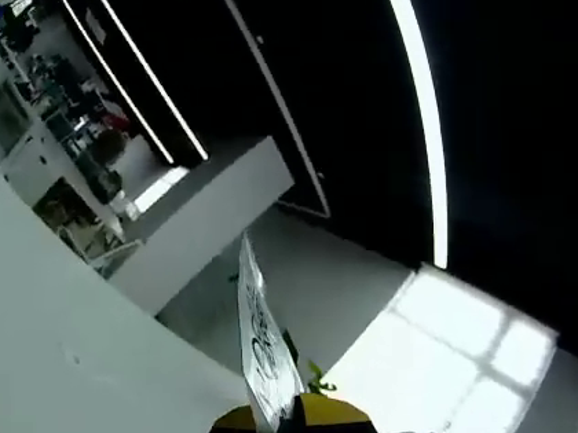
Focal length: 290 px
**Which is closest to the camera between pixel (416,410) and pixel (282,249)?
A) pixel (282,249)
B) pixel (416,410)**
B)

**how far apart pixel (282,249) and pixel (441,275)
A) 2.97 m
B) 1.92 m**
B)

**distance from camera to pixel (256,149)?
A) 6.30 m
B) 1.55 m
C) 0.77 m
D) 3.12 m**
D)

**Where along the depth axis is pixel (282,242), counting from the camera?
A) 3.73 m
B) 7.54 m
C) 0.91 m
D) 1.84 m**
A)

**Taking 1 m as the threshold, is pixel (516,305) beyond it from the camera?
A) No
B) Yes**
B)

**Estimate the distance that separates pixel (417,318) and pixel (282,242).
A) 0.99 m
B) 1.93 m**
B)

